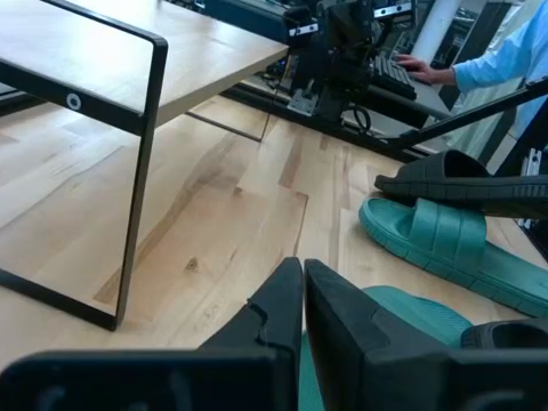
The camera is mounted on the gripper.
Distance of the spot at pixel (31, 321) from the lens? Reply in plain English. -> The spot at pixel (31, 321) sits about 23.0 cm away.
how much behind the spot at pixel (341, 331) is the spot at pixel (534, 134)
Reply in plain English. -> Close to 61.0 cm.
Give me the range from the camera to the spot at pixel (290, 98). Reply in plain English. -> It's roughly 77.5 cm from the lens.
Find the depth of the spot at pixel (433, 215). Reply in plain English. -> I'd say 43.4 cm.
What's the camera's distance to the spot at pixel (15, 251)? Reply in plain English. -> Depth: 27.3 cm.
Distance from camera to the spot at pixel (14, 224): does it exceed 10 cm? (yes/no) -> yes
